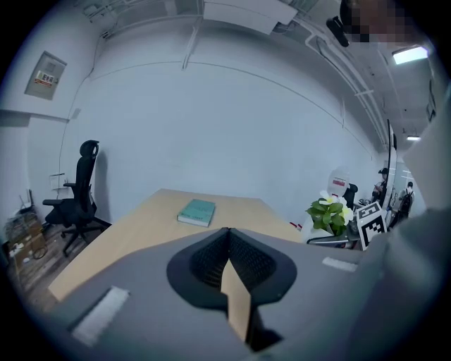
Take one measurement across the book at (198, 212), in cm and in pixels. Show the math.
Actual size ≈ 17.3 cm
Edges: (182, 209), (213, 215)
Apparent size = √((213 − 182)² + (215 − 209)²) = 32 px
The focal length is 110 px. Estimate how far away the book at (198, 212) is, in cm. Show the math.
Distance from the camera = focal length × actual size / apparent size = 110 × 17.3 / 32 = 59.5 cm
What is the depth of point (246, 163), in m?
1.010
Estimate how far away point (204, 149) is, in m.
0.931
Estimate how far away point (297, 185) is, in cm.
115.6
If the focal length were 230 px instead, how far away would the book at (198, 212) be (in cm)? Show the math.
Distance from the camera = focal length × actual size / apparent size = 230 × 17.3 / 32 = 124.3 cm
